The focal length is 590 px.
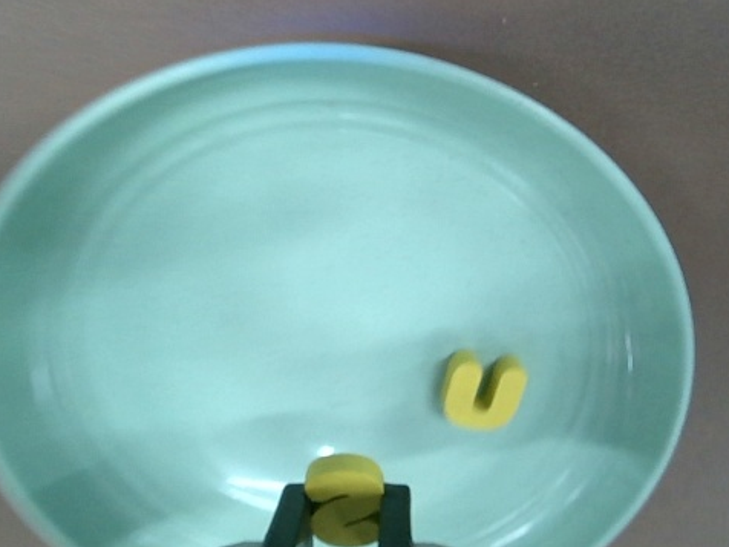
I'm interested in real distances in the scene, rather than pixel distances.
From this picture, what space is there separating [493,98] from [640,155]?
2.10 inches

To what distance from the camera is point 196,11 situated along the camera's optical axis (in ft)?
0.480

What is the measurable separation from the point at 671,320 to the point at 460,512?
3.95 inches

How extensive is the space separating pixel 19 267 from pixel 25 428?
5.2 centimetres

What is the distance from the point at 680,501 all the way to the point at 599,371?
0.082 metres

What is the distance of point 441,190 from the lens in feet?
0.518

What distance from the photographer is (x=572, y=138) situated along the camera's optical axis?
13.4cm

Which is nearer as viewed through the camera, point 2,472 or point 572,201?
point 572,201

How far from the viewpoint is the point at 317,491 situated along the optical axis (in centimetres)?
14.4

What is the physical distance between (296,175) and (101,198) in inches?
1.95

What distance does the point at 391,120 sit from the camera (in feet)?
0.481

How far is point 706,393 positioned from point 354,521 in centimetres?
12.8

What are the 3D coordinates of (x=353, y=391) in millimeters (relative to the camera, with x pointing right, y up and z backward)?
(-4, -37, -186)

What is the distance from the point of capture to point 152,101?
132 mm

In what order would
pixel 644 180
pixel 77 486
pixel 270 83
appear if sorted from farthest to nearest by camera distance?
1. pixel 77 486
2. pixel 644 180
3. pixel 270 83

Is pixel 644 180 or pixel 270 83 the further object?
pixel 644 180

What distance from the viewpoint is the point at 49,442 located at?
180 millimetres

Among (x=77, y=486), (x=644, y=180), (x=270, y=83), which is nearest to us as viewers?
(x=270, y=83)

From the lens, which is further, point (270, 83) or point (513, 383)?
point (513, 383)

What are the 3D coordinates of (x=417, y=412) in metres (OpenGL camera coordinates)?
(0.017, -0.045, -0.189)

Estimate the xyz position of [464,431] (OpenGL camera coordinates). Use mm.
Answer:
(33, -52, -192)

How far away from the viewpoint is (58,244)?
0.513ft

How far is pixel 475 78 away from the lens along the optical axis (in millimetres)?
128
